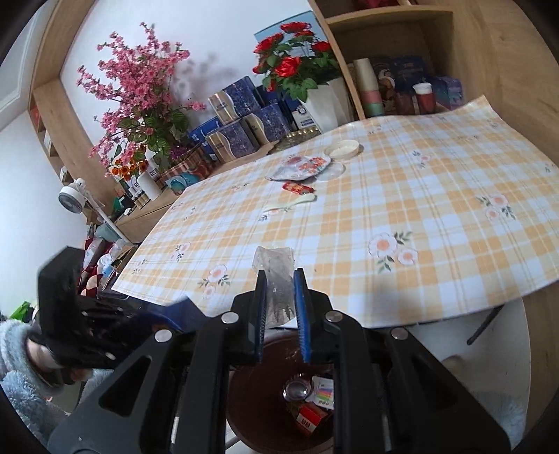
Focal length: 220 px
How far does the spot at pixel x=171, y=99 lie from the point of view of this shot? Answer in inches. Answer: The spot at pixel x=171, y=99 sits about 35.8 inches away.
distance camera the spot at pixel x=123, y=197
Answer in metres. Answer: About 1.475 metres from the camera.
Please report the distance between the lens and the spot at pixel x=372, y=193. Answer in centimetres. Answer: Looks like 33.7 centimetres.
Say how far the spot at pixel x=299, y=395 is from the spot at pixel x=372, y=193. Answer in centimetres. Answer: That's roughly 44.6 centimetres.
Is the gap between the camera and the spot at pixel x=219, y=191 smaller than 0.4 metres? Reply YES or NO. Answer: NO
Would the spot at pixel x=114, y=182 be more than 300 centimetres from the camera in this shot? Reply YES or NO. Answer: NO
